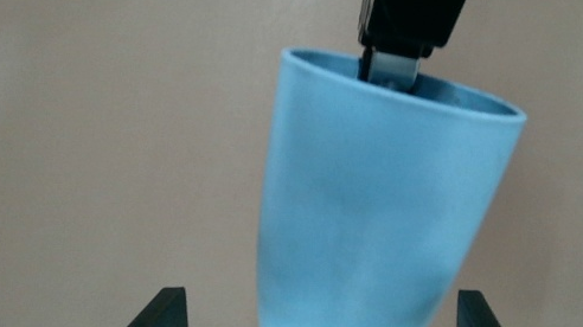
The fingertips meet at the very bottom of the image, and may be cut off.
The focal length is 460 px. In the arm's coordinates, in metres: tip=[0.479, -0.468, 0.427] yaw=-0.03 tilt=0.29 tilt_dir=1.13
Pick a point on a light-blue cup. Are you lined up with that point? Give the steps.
Light-blue cup: at (383, 177)
Where the gripper would land: (320, 310)
Offset right in the picture ~ 0.020 m
Offset up in the picture ~ 0.048 m
Picture right, in the arm's axes = (cos(yaw), sin(yaw)) = (cos(-0.03), sin(-0.03)) = (1.000, -0.030)
Picture up, in the arm's axes = (-sin(yaw), cos(yaw)) = (0.030, 1.000)
Move = offset right * picture right + offset up * picture up = 0.020 * (1.000, -0.030) + 0.048 * (0.030, 1.000) = (0.021, 0.047) m
New position = tip + move = (0.479, -0.468) + (0.021, 0.047) = (0.500, -0.421) m
Length of the move = sqrt(0.021**2 + 0.047**2) = 0.051 m
Lined up (within 0.02 m)? 0.051 >= 0.02, so no
